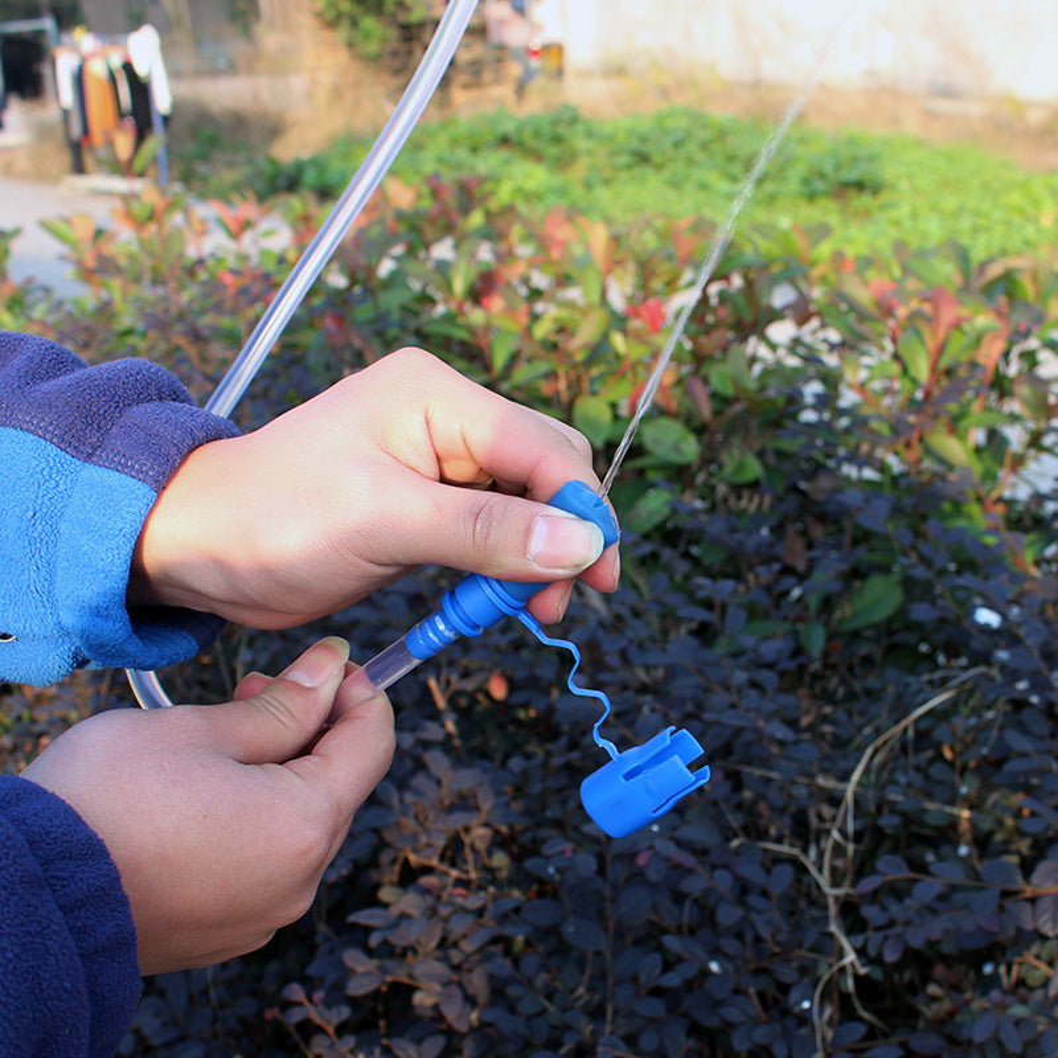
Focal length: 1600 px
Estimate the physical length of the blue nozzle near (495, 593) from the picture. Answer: About 79 mm
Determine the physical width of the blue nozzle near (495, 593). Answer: About 18 mm
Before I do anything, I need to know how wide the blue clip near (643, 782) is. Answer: About 23 mm
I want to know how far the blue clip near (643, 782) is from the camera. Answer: About 501 mm
